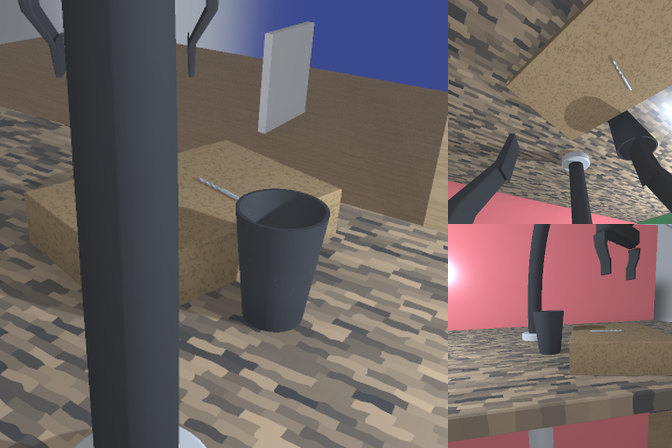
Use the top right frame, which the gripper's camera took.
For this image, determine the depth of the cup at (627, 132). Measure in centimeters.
24.3

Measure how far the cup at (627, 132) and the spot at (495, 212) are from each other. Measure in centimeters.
59.2

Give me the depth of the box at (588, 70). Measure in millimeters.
201

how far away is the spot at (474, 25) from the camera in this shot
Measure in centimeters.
21.1

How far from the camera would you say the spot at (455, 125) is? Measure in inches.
13.4

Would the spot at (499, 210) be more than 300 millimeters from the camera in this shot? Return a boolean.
true

